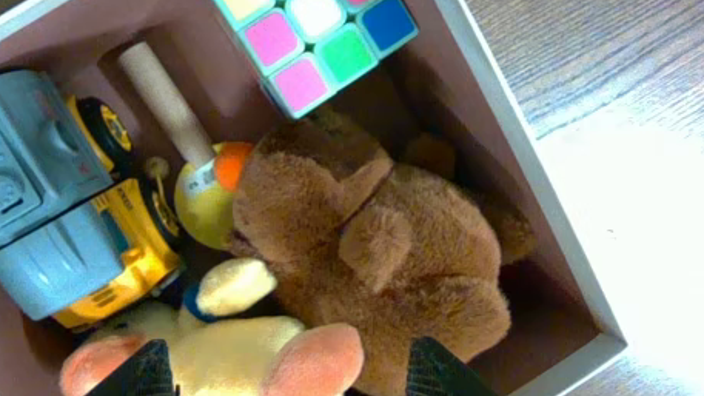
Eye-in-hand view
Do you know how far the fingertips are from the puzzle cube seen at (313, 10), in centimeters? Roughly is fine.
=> ~13 centimeters.
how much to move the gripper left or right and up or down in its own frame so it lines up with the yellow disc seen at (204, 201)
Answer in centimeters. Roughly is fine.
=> Left 4 centimeters; down 3 centimeters.
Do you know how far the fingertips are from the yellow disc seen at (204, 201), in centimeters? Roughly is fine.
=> ~14 centimeters.
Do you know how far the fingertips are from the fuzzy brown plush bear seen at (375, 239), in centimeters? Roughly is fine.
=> ~8 centimeters.
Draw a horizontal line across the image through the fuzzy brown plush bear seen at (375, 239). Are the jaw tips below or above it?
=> Below.
